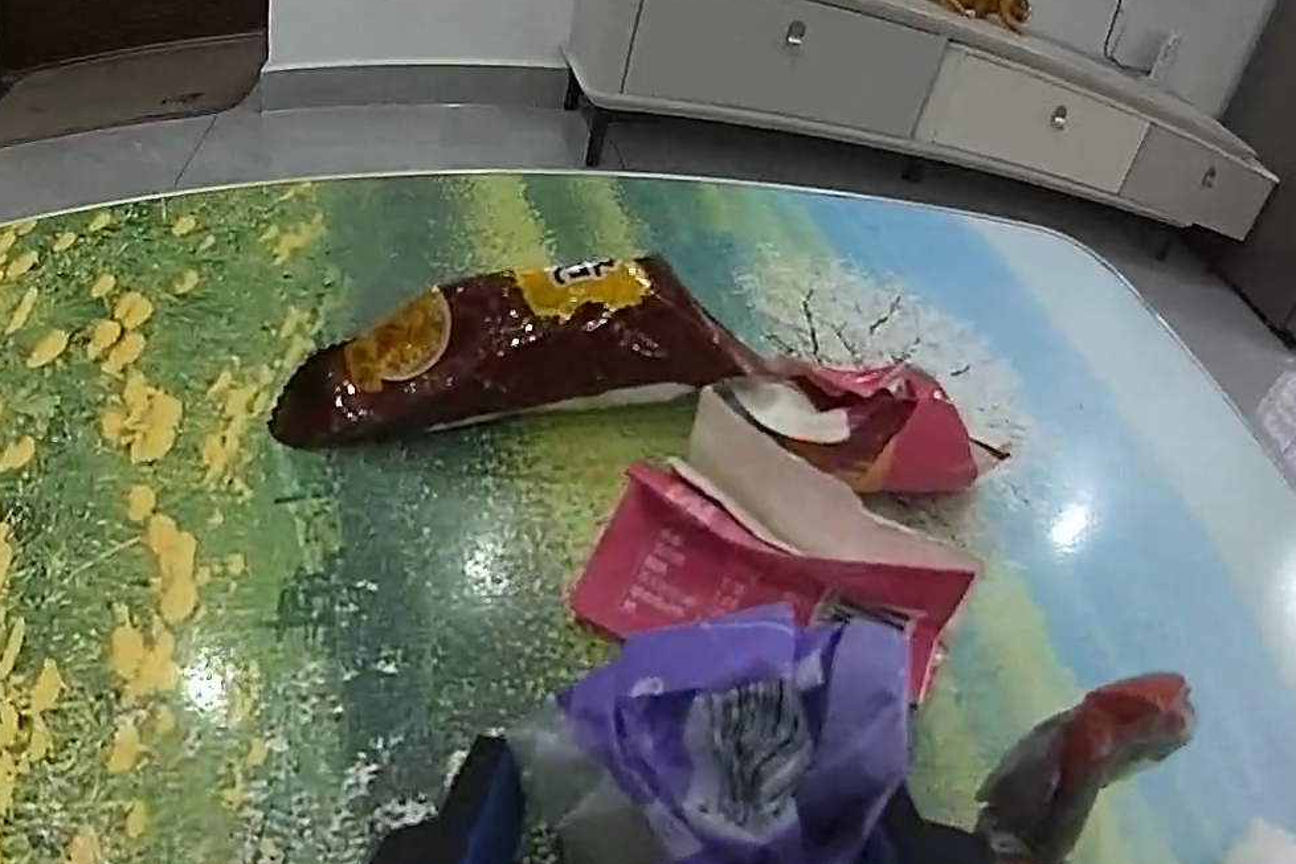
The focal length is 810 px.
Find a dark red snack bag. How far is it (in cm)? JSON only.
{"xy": [511, 342], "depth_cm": 17.2}
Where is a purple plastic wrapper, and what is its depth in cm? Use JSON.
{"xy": [755, 736], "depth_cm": 10.4}
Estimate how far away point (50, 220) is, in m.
0.214
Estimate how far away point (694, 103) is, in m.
1.264
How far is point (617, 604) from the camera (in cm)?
15.6
